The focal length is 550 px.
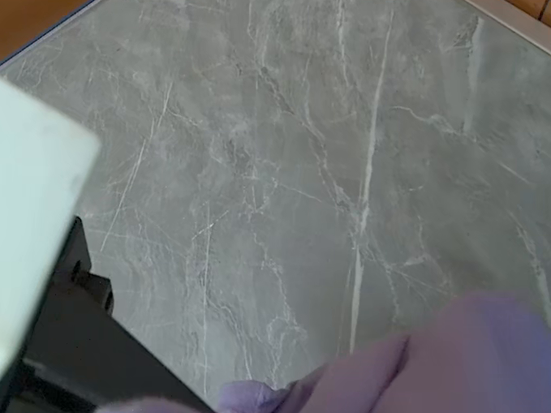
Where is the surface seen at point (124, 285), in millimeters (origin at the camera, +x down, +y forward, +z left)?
(66, 477, 134)

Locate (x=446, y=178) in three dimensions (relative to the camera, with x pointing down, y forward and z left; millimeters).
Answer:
(-24, 502, -128)

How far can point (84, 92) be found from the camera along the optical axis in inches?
22.44

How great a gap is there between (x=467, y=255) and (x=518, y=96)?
0.145 meters

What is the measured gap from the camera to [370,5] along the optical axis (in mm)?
586

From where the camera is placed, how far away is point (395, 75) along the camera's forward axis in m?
0.548

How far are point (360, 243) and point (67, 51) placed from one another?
0.380m

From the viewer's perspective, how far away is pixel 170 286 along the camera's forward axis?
0.474 meters

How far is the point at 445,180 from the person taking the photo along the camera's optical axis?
1.648 feet

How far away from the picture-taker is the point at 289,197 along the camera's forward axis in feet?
1.651

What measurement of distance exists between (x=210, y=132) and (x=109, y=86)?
13.3 centimetres

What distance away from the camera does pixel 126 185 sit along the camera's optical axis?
51.8cm

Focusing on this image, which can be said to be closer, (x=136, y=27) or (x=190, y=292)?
(x=190, y=292)

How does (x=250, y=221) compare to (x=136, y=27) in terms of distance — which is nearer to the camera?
(x=250, y=221)

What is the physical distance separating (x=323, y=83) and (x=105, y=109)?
8.77 inches

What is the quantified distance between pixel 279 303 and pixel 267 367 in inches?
1.88

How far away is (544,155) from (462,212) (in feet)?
0.256

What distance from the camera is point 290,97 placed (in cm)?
54.6

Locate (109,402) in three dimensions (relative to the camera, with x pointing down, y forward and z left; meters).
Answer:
(0.039, 0.115, 0.035)

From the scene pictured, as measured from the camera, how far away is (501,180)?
500 millimetres

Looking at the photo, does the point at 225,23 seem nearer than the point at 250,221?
No
